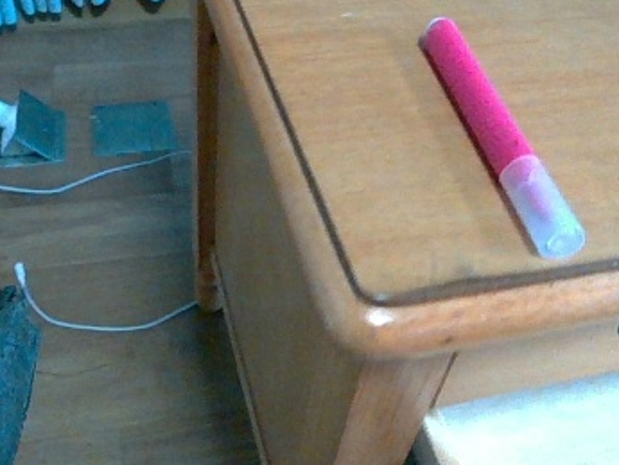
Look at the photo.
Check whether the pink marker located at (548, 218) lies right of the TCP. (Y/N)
Y

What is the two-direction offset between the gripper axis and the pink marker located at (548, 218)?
9.3 cm to the right and 7.0 cm down

